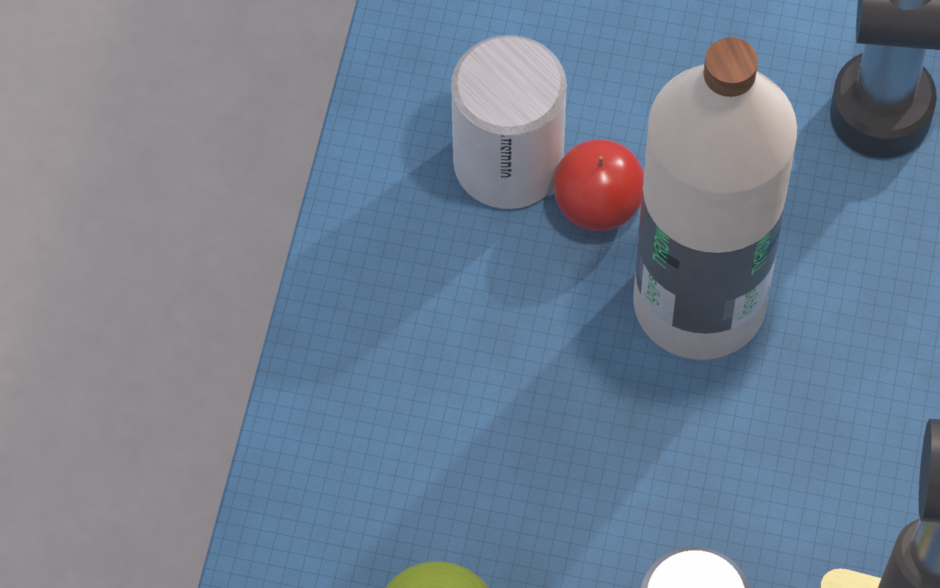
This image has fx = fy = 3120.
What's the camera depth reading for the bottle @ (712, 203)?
1.84m
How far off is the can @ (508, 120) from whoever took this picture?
1.99m
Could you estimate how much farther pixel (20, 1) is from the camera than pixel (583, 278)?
1.20m
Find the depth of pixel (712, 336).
2.00m
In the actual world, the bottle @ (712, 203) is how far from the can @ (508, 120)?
0.20m
